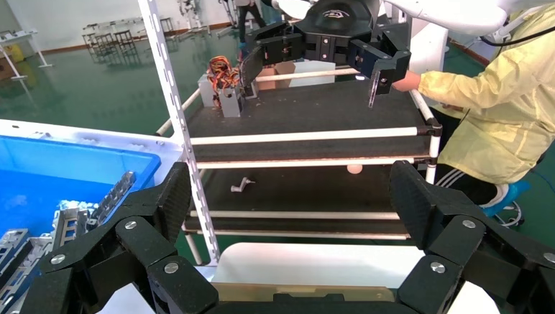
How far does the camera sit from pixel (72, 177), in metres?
approx. 0.563 m
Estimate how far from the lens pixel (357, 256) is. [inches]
approx. 30.0 in
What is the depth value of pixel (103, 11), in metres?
approx. 5.498 m
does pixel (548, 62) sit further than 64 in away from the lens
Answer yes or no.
no
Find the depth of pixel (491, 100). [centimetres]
approx. 92.0 cm
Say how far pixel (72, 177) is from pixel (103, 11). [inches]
approx. 245.8 in
